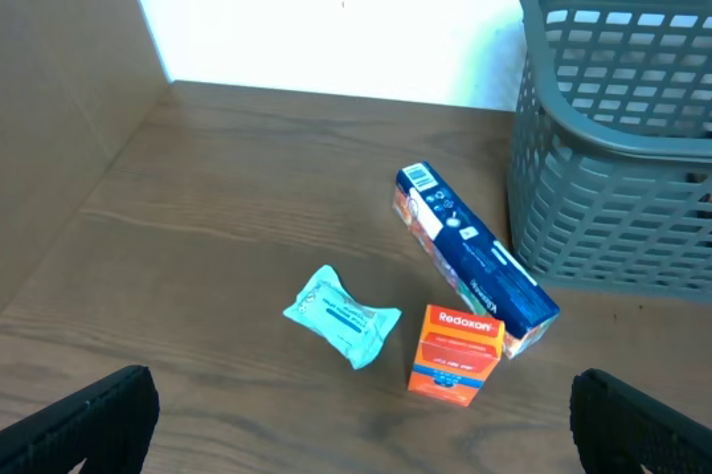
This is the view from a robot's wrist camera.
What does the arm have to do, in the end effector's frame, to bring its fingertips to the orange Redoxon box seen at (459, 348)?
84 mm to the right, 173 mm down, 216 mm forward

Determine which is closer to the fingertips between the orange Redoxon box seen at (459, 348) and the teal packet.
the orange Redoxon box

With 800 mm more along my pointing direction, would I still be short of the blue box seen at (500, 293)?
nope

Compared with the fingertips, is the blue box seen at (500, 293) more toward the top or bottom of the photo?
top

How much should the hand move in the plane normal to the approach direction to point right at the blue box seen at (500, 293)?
152 mm to the right, 189 mm down

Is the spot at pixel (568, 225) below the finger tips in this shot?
nope

